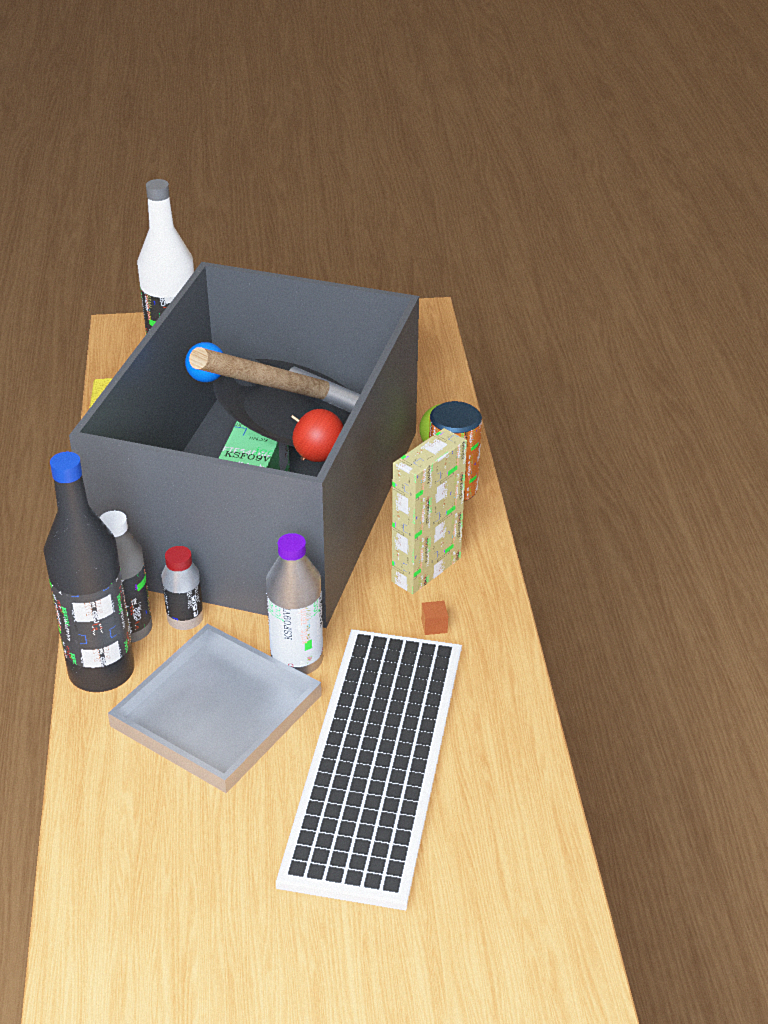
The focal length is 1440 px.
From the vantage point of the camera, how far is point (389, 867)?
142.1cm

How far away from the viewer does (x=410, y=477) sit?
5.360 feet

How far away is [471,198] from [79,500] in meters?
2.698

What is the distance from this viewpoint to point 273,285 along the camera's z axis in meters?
1.896

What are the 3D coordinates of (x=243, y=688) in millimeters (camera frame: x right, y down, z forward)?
(-158, 199, 1622)

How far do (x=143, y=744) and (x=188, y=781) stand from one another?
73mm

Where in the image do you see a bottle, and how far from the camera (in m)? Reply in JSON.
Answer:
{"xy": [182, 589], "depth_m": 1.655}

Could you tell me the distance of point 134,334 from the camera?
7.154ft

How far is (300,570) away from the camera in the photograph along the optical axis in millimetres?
1557

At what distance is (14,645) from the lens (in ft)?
8.688

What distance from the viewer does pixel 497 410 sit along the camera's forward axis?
3216 millimetres

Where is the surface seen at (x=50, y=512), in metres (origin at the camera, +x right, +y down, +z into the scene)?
(-0.681, 0.001, 2.938)

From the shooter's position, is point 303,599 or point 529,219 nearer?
point 303,599

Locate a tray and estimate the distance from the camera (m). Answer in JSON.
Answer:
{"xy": [215, 706], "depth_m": 1.601}

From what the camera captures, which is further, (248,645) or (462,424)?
(462,424)

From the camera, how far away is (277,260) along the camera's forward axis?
3713mm

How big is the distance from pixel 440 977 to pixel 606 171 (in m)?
3.146

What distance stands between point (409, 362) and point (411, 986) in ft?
2.715

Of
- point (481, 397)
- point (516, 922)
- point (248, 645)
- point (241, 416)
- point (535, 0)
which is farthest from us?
point (535, 0)
